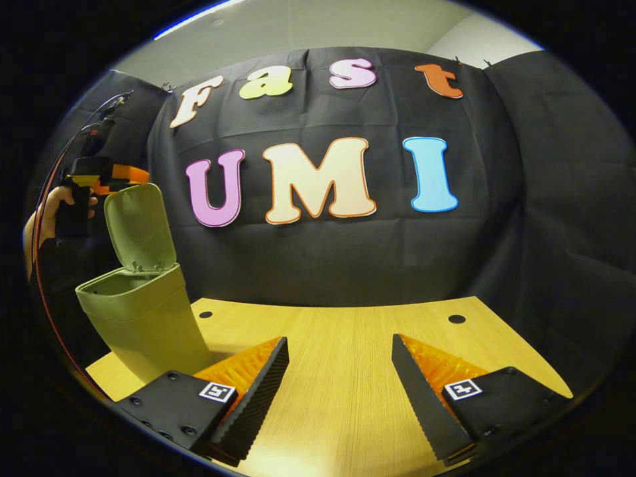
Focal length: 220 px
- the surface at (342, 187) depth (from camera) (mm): 672
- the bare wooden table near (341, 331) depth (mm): 561
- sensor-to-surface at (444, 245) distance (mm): 632
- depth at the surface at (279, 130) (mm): 685
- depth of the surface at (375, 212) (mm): 665
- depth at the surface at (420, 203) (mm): 635
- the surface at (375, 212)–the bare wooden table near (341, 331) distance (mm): 441
